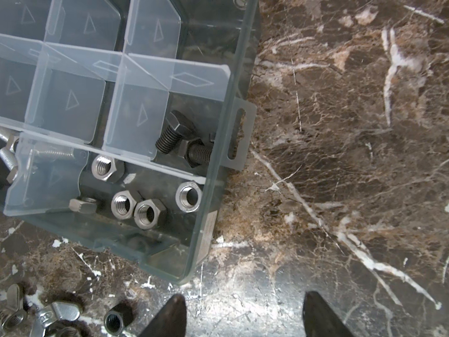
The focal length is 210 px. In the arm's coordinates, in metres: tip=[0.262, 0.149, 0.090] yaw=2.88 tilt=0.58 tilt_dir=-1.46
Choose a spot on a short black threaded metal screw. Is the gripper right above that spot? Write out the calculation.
Short black threaded metal screw: pixel (199, 153)
Spot straight below the gripper: (266, 256)
Error right in the image ~ -0.047 m
Error up in the image ~ 0.076 m
Image right, in the arm's axes = (cos(yaw), sin(yaw)) = (cos(2.88), sin(2.88)) = (-0.966, 0.259)
Image up, in the arm's axes = (-sin(yaw), cos(yaw)) = (-0.259, -0.966)
Move = error right * image right + error up * image up = -0.047 * (-0.966, 0.259) + 0.076 * (-0.259, -0.966) = (0.026, -0.086) m
Target = tip + move = (0.262, 0.149) + (0.026, -0.086) = (0.288, 0.063) m
Length of the move = sqrt(0.026**2 + (-0.086)**2) = 0.090 m
Lined up (within 0.02 m)? 0.090 >= 0.02, so no
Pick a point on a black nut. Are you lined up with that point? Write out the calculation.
Black nut: pixel (118, 319)
Spot straight below the gripper: (266, 256)
Error right in the image ~ -0.139 m
Error up in the image ~ -0.061 m
Image right, in the arm's axes = (cos(yaw), sin(yaw)) = (cos(2.88), sin(2.88)) = (-0.966, 0.259)
Image up, in the arm's axes = (-sin(yaw), cos(yaw)) = (-0.259, -0.966)
Move = error right * image right + error up * image up = -0.139 * (-0.966, 0.259) + (-0.061) * (-0.259, -0.966) = (0.150, 0.023) m
Target = tip + move = (0.262, 0.149) + (0.150, 0.023) = (0.412, 0.172) m
Length of the move = sqrt(0.150**2 + 0.023**2) = 0.152 m
Lined up (within 0.02 m)? 0.152 >= 0.02, so no
